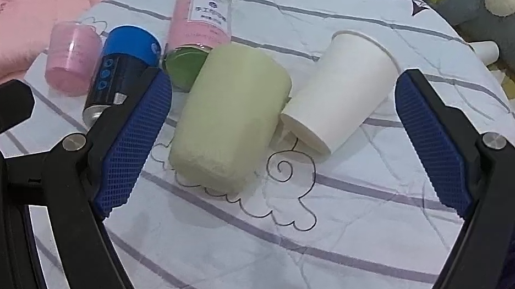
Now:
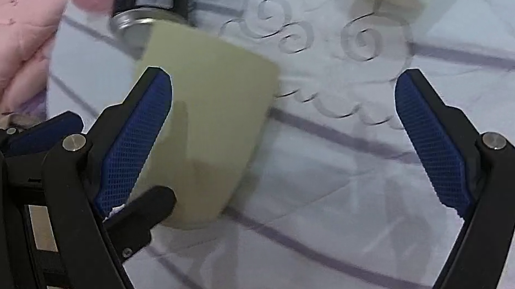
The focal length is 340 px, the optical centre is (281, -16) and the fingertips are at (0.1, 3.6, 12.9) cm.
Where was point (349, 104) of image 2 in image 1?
[265, 209]
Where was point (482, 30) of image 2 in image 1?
[371, 172]
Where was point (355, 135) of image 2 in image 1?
[266, 231]
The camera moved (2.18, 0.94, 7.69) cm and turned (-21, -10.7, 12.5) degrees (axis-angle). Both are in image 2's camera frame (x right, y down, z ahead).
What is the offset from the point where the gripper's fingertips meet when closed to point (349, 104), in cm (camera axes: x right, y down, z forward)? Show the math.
Match in image 1: (265, 209)
Lens distortion: too large to triangulate
Depth by eye ≈ 17.9 cm
Right of the camera ≈ 3.8 cm
Down from the camera ≈ 6.7 cm
From the fingertips = (right, down, depth) - fingertips = (3.8, 6.7, 17.9) - (0.1, 3.6, 12.9) = (3.7, 3.1, 5.0) cm
Would the fingertips close on that exact spot? no
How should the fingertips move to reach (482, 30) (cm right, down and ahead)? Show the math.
Match in image 1: (371, 172)
Lens distortion: too large to triangulate
Depth by eye ≈ 16.6 cm
Right of the camera ≈ 11.3 cm
Down from the camera ≈ 2.6 cm
From the fingertips = (right, down, depth) - fingertips = (11.3, 2.6, 16.6) - (0.1, 3.6, 12.9) = (11.2, -1.0, 3.7) cm
Would the fingertips close on that exact spot? no
